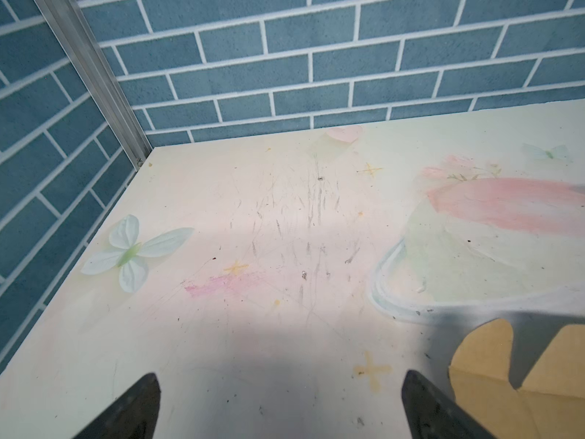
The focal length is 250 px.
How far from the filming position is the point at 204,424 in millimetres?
148

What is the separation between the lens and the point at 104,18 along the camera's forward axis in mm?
345

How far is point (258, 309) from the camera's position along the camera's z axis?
0.662ft

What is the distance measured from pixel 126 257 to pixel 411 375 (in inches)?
11.11

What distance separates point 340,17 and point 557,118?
30.9 centimetres

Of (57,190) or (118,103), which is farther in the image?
(118,103)

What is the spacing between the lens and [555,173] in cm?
28.4

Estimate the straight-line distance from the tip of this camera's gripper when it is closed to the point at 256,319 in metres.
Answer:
0.111

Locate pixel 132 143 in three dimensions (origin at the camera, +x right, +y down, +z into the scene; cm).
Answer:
(-28.6, -12.5, 43.4)

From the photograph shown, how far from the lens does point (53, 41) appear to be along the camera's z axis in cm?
32.3

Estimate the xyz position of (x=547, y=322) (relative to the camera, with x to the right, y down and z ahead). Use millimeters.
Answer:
(178, 68, 178)

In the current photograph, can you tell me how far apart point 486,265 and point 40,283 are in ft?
1.520

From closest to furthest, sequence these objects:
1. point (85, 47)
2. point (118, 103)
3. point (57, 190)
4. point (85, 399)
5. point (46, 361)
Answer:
1. point (85, 399)
2. point (46, 361)
3. point (57, 190)
4. point (85, 47)
5. point (118, 103)

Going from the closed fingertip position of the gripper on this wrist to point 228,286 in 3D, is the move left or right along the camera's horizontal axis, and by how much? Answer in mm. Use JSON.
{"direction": "left", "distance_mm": 53}

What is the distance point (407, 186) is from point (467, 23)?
23.2 cm

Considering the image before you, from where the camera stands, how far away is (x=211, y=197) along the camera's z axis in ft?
1.032

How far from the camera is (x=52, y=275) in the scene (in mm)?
284

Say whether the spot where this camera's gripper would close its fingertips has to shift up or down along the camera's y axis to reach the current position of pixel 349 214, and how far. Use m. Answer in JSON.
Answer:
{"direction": "up", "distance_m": 0.062}

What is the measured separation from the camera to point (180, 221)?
289 millimetres

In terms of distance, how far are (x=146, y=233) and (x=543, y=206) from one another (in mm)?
415

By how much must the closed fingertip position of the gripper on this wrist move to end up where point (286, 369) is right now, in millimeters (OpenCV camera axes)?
(2, 42, 79)

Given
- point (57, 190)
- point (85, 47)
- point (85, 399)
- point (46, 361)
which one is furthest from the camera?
point (85, 47)

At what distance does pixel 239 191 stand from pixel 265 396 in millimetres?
220

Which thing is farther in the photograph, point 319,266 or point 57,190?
point 57,190

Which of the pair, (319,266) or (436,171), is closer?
(319,266)

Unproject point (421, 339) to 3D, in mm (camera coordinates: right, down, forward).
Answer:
(91, 81, 176)

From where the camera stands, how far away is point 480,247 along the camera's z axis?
22.5cm
